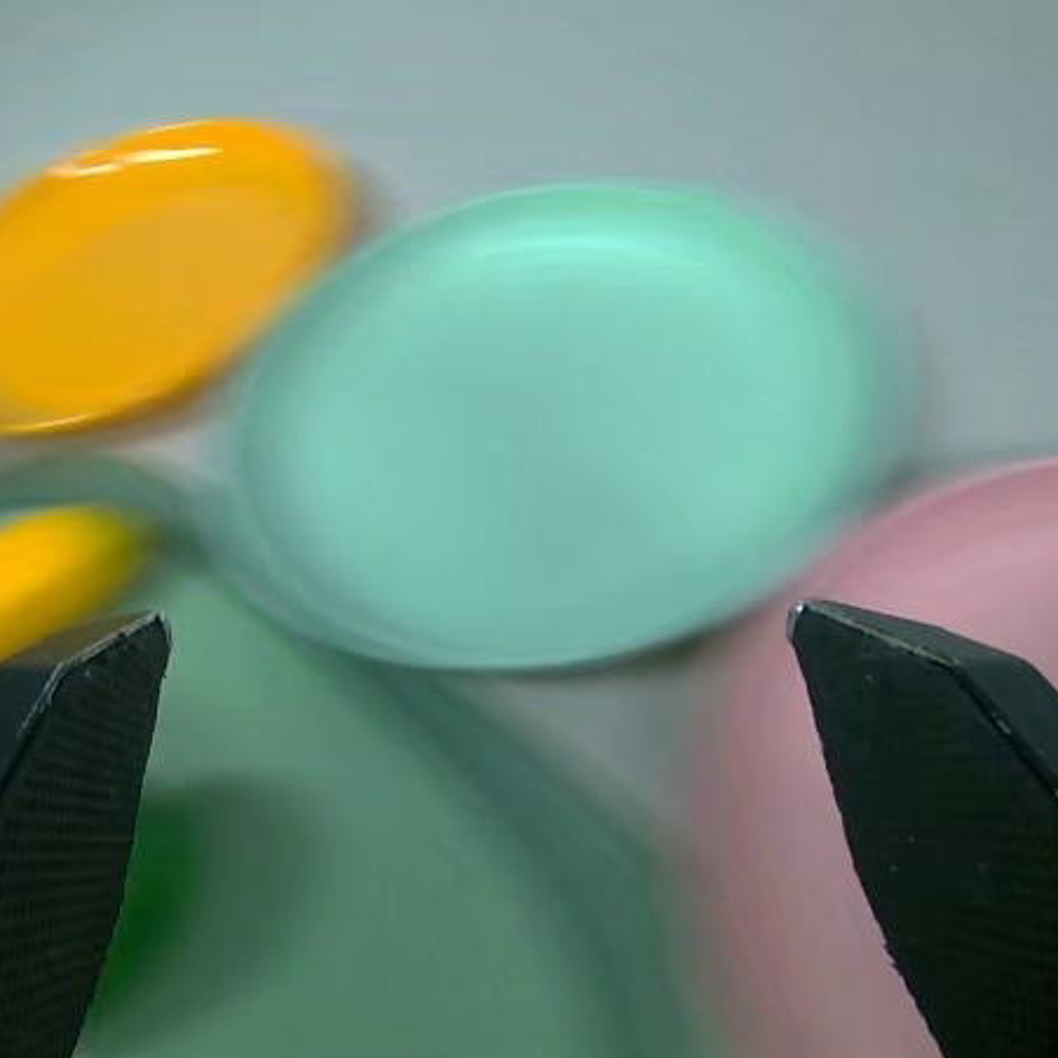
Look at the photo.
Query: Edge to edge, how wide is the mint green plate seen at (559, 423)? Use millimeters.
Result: Approximately 191 mm
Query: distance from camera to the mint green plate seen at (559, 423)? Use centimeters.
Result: Approximately 26.8 cm
